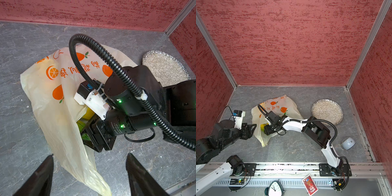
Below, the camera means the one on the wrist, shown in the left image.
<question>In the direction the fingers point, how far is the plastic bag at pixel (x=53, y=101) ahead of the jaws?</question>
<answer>16.8 centimeters.</answer>
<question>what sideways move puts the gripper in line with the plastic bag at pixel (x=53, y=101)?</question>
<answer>Left by 8.8 centimeters.</answer>
